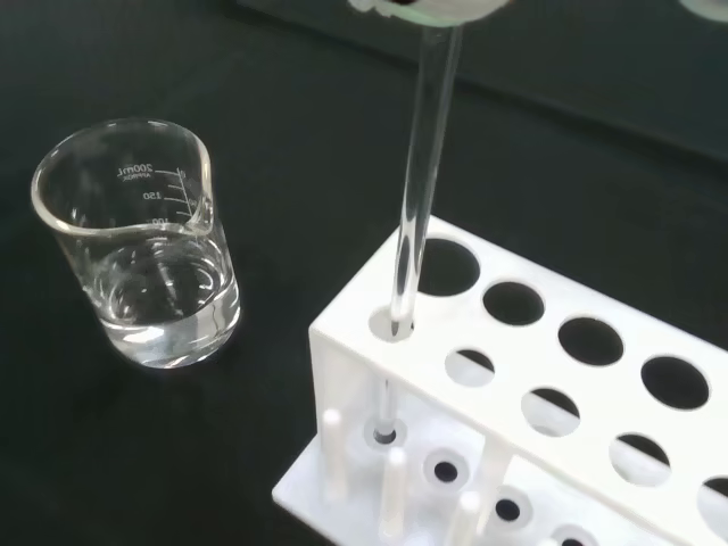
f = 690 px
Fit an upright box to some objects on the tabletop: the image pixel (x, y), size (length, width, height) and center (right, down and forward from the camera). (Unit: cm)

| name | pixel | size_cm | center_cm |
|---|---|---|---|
| glass beaker | [129, 204] | [6.9, 6.4, 10.3] | [-9.4, -0.6, 30.9] |

